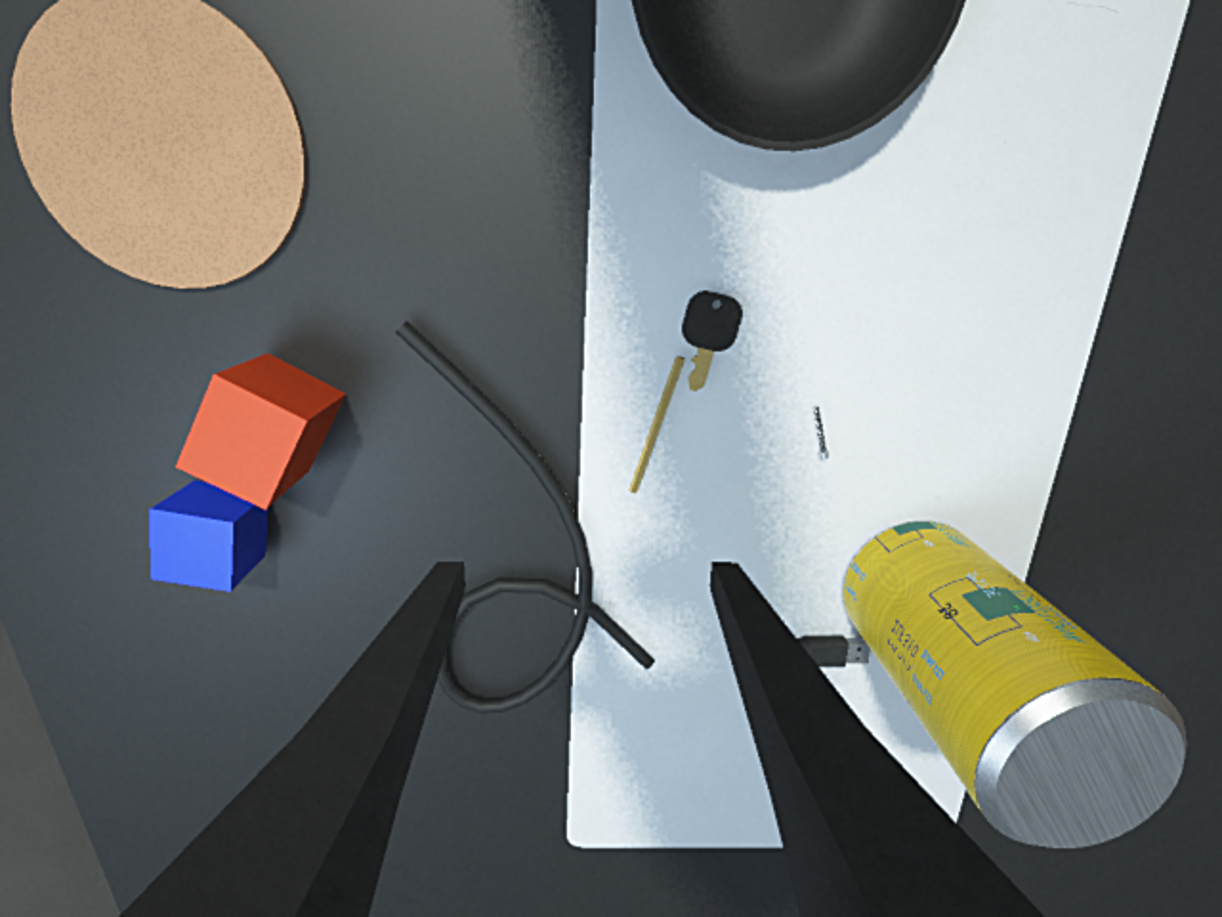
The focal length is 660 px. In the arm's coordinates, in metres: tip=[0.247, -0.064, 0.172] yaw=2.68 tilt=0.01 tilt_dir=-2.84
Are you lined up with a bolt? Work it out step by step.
Bolt: at (820, 434)
Going straight down, the gripper lands at: (586, 390)
Error right in the picture ≈ 0.102 m
Error up in the picture ≈ -0.017 m
Picture right, in the arm's axes = (cos(yaw), sin(yaw)) = (cos(2.68), sin(2.68)) = (-0.895, 0.445)
Picture up, in the arm's axes = (-sin(yaw), cos(yaw)) = (-0.445, -0.895)
Move = error right × picture right + error up × picture up = 0.102 × (-0.895, 0.445) + (-0.017) × (-0.445, -0.895) = (-0.084, 0.061) m
Target = tip + move = (0.247, -0.064) + (-0.084, 0.061) = (0.163, -0.003) m
Distance to move = √((-0.084)² + 0.061²) = 0.104 m
Lined up (within 0.02 m)? 0.104 ≥ 0.02, so no
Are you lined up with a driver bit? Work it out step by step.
Driver bit: at (657, 425)
Going straight down, the gripper lands at: (586, 390)
Error right in the picture ≈ 0.031 m
Error up in the picture ≈ -0.013 m
Picture right, in the arm's axes = (cos(yaw), sin(yaw)) = (cos(2.68), sin(2.68)) = (-0.895, 0.445)
Picture up, in the arm's axes = (-sin(yaw), cos(yaw)) = (-0.445, -0.895)
Move = error right × picture right + error up × picture up = 0.031 × (-0.895, 0.445) + (-0.013) × (-0.445, -0.895) = (-0.022, 0.025) m
Target = tip + move = (0.247, -0.064) + (-0.022, 0.025) = (0.225, -0.039) m
Distance to move = √((-0.022)² + 0.025²) = 0.033 m
Lined up (within 0.02 m)? 0.033 ≥ 0.02, so no
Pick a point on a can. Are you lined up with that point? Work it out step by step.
Can: at (1012, 690)
Going straight down, the gripper lands at: (586, 390)
Error right in the picture ≈ 0.133 m
Error up in the picture ≈ -0.067 m
Picture right, in the arm's axes = (cos(yaw), sin(yaw)) = (cos(2.68), sin(2.68)) = (-0.895, 0.445)
Picture up, in the arm's axes = (-sin(yaw), cos(yaw)) = (-0.445, -0.895)
Move = error right × picture right + error up × picture up = 0.133 × (-0.895, 0.445) + (-0.067) × (-0.445, -0.895) = (-0.089, 0.119) m
Target = tip + move = (0.247, -0.064) + (-0.089, 0.119) = (0.158, 0.055) m
Distance to move = √((-0.089)² + 0.119²) = 0.149 m
Lined up (within 0.02 m)? 0.149 ≥ 0.02, so no
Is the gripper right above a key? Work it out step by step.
Key: at (709, 331)
Going straight down, the gripper lands at: (586, 390)
Error right in the picture ≈ 0.051 m
Error up in the picture ≈ 0.026 m
Picture right, in the arm's axes = (cos(yaw), sin(yaw)) = (cos(2.68), sin(2.68)) = (-0.895, 0.445)
Picture up, in the arm's axes = (-sin(yaw), cos(yaw)) = (-0.445, -0.895)
Move = error right × picture right + error up × picture up = 0.051 × (-0.895, 0.445) + 0.026 × (-0.445, -0.895) = (-0.057, -0.001) m
Target = tip + move = (0.247, -0.064) + (-0.057, -0.001) = (0.190, -0.065) m
Distance to move = √((-0.057)² + (-0.001)²) = 0.057 m
Lined up (within 0.02 m)? 0.057 ≥ 0.02, so no
